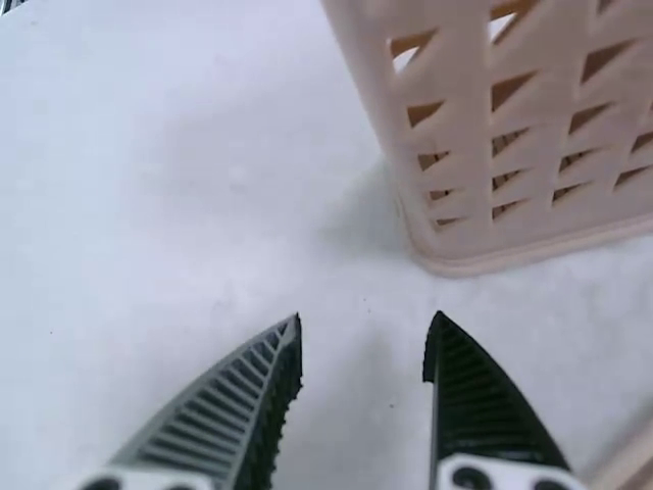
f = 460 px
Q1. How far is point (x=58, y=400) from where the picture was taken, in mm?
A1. 191 millimeters.

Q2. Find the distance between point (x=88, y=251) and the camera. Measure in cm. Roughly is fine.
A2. 22 centimeters.

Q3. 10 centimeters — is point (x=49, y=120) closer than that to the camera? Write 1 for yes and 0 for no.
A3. 0

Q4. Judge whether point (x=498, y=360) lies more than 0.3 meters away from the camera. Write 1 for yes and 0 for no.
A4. 0

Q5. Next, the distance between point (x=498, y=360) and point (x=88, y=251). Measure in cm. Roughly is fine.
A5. 19 centimeters.

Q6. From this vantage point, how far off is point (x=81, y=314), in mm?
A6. 205 millimeters.

